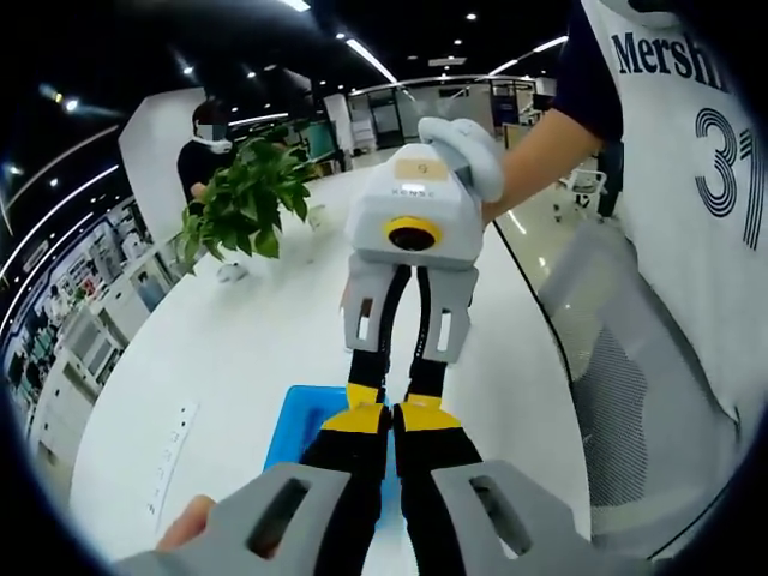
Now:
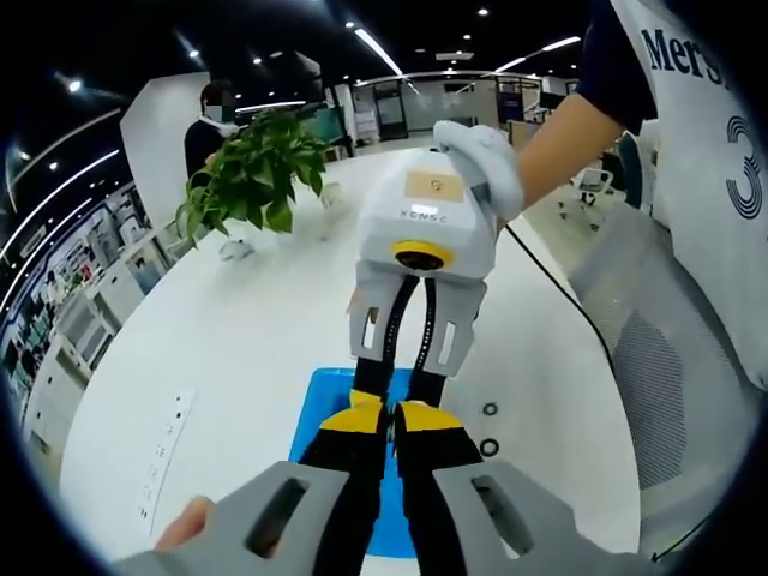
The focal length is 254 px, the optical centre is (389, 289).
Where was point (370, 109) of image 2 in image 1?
[366, 118]
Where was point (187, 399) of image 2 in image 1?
[191, 409]
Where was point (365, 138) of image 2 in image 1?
[362, 147]
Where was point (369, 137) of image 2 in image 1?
[365, 146]
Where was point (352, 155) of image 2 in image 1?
[344, 169]
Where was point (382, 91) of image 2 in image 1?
[377, 100]
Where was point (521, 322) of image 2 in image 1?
[483, 341]
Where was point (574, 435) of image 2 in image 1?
[524, 450]
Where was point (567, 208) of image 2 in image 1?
[561, 210]
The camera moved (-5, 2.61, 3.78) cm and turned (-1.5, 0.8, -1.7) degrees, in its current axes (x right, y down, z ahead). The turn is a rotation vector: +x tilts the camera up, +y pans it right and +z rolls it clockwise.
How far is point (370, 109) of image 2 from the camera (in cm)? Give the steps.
In image 1: (366, 118)
Lens distortion: too large to triangulate
Estimated depth ≈ 522.1 cm
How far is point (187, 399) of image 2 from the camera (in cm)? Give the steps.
In image 1: (191, 409)
Lens distortion: too large to triangulate
Estimated depth ≈ 27.4 cm
